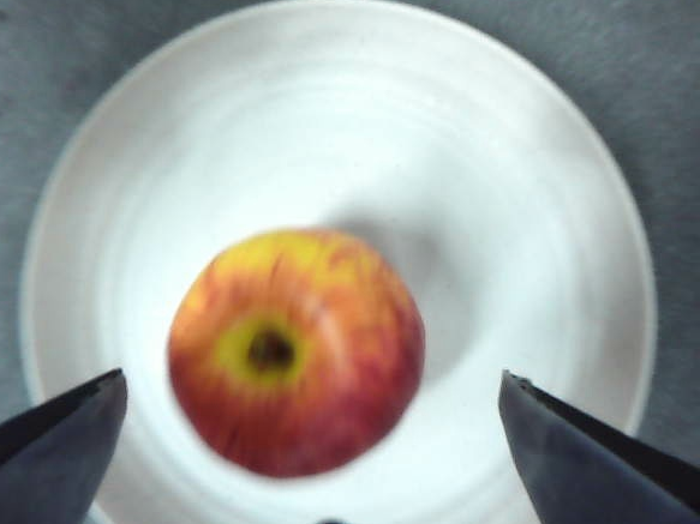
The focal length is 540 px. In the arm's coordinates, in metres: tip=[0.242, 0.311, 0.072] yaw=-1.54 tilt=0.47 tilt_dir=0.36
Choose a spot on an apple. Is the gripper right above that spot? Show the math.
Apple: pixel (295, 348)
Spot straight below the gripper: (324, 384)
Gap right in the picture ≈ -0.007 m
Gap up in the picture ≈ 0.009 m
Picture right, in the arm's axes = (cos(yaw), sin(yaw)) = (cos(-1.54), sin(-1.54)) = (0.031, -1.000)
Picture up, in the arm's axes = (-sin(yaw), cos(yaw)) = (1.000, 0.031)
Move = gap right × picture right + gap up × picture up = -0.007 × (0.031, -1.000) + 0.009 × (1.000, 0.031) = (0.009, 0.007) m
New position = tip + move = (0.242, 0.311) + (0.009, 0.007) = (0.251, 0.318) m
Length of the move = √(0.009² + 0.007²) = 0.011 m
Lined up (within 0.02 m)? 0.011 < 0.02, so yes
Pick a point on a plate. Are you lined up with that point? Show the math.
Plate: pixel (372, 119)
Spot straight below the gripper: (324, 384)
Gap right in the picture ≈ 0.007 m
Gap up in the picture ≈ 0.087 m
Picture right, in the arm's axes = (cos(yaw), sin(yaw)) = (cos(-1.54), sin(-1.54)) = (0.031, -1.000)
Picture up, in the arm's axes = (-sin(yaw), cos(yaw)) = (1.000, 0.031)
Move = gap right × picture right + gap up × picture up = 0.007 × (0.031, -1.000) + 0.087 × (1.000, 0.031) = (0.087, -0.004) m
New position = tip + move = (0.242, 0.311) + (0.087, -0.004) = (0.329, 0.307) m
Length of the move = √(0.087² + (-0.004)²) = 0.087 m
Lined up (within 0.02 m)? 0.087 ≥ 0.02, so no
